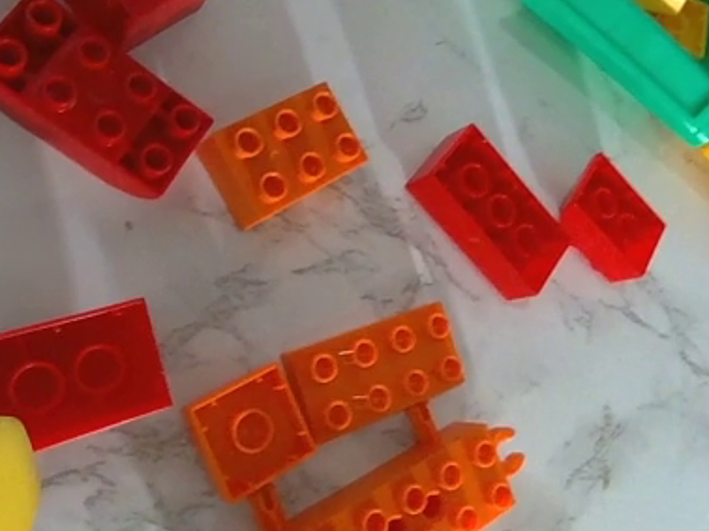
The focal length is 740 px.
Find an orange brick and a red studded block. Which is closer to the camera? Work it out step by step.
Orange brick: pixel (286, 152), depth ≈ 24.1 cm
Red studded block: pixel (464, 186), depth ≈ 27.4 cm
Depths: 24.1 < 27.4
Closer to the camera: orange brick
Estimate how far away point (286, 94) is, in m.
0.27
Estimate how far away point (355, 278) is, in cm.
26.7
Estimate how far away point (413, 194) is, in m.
0.28
